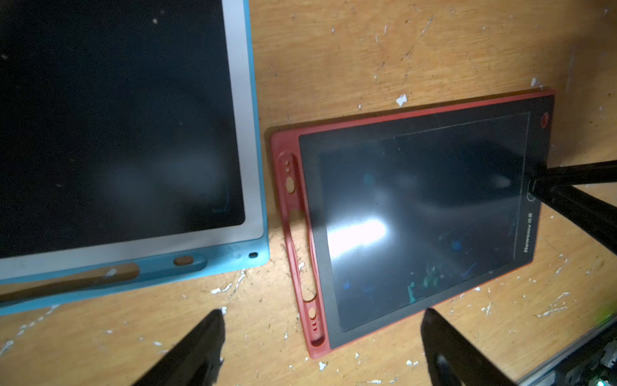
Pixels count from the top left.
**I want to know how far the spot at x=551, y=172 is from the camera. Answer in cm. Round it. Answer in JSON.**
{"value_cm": 17}

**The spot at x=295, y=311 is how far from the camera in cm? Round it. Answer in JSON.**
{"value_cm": 15}

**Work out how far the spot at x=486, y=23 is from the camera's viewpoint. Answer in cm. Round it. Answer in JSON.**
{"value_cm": 14}

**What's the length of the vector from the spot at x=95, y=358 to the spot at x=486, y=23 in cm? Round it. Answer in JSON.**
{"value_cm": 29}

